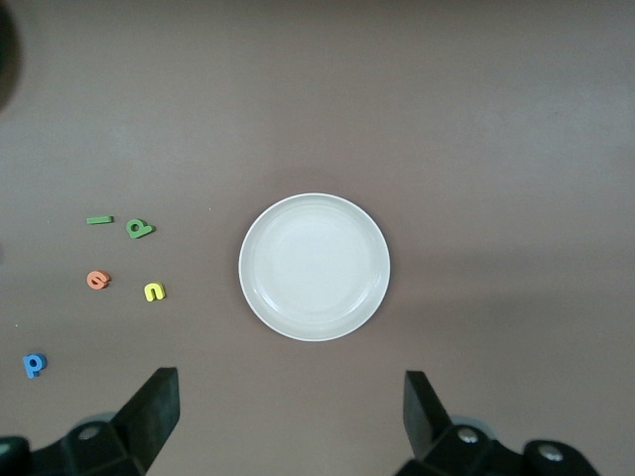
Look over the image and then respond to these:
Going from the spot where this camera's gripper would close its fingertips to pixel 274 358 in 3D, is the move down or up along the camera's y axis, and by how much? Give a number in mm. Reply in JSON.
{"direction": "down", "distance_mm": 110}

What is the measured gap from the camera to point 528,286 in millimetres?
532

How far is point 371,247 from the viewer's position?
0.512 m

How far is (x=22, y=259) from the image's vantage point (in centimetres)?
52.7

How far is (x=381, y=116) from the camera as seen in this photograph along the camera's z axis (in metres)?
0.502

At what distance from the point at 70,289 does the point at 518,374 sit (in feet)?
2.125

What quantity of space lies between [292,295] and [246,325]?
0.264 ft

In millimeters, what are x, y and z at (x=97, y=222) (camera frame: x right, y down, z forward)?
(-300, -23, 515)

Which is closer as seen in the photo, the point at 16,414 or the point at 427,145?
the point at 427,145

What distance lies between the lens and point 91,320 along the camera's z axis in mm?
540

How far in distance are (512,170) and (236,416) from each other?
52.0 centimetres

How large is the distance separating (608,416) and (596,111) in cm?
43.7

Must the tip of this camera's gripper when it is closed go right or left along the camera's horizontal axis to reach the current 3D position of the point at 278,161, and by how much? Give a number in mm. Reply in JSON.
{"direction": "left", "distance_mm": 44}

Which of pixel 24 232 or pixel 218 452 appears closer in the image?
pixel 24 232

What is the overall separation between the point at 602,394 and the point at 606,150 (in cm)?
34.9

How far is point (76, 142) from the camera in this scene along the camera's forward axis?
0.506 metres

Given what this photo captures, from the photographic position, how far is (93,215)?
1.703 ft

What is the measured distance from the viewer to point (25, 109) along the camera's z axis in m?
0.501

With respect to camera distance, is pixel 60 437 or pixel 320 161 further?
pixel 60 437

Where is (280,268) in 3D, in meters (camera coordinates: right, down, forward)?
(-0.054, 0.039, 0.523)

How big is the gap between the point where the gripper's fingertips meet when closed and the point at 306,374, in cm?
40.9

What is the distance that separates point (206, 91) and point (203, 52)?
0.050m

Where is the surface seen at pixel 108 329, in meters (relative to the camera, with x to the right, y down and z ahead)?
(-0.300, 0.128, 0.541)

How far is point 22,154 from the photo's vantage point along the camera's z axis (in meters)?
0.508

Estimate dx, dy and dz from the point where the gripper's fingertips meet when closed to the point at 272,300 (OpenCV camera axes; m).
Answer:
(-0.054, 0.024, 0.363)
